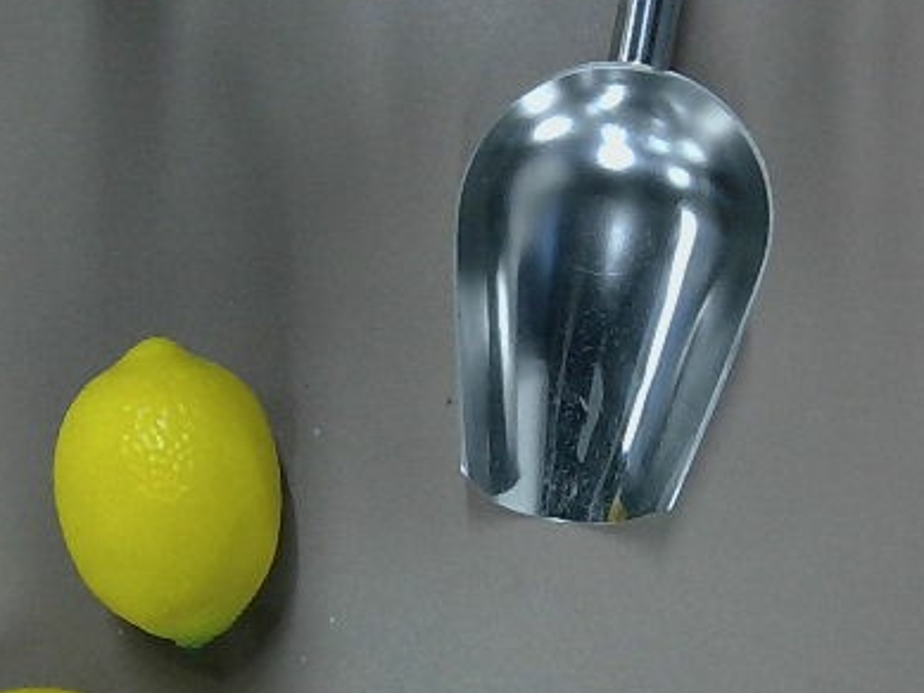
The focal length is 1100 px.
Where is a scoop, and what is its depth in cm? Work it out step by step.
Position in the image: (616, 200)
Endpoints: (469, 168), (763, 168)
Size in the image = 763 - 469 = 294 px
Physical size ≈ 9.0 cm
Distance = focal length × physical size / size in the image = 1100 × 9.0 / 294 = 33.7 cm
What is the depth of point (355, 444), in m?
0.38
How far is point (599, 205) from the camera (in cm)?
34.1
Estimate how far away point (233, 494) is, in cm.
32.2
